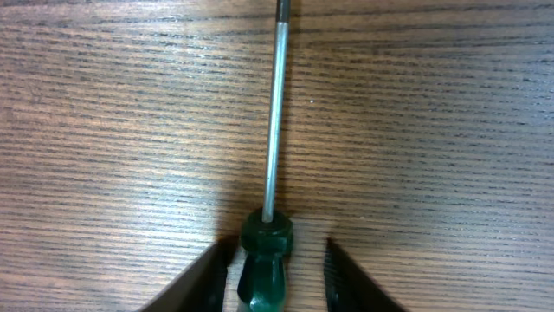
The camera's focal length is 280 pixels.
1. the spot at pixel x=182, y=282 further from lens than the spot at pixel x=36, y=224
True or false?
False
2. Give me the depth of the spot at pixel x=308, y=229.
About 4 in
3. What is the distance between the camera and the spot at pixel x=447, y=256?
About 4 in
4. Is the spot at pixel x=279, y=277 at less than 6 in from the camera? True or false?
True
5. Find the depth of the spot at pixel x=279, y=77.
About 3 in
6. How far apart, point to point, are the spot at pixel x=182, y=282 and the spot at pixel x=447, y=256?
About 3 in
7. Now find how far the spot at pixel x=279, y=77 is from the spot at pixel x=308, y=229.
About 2 in
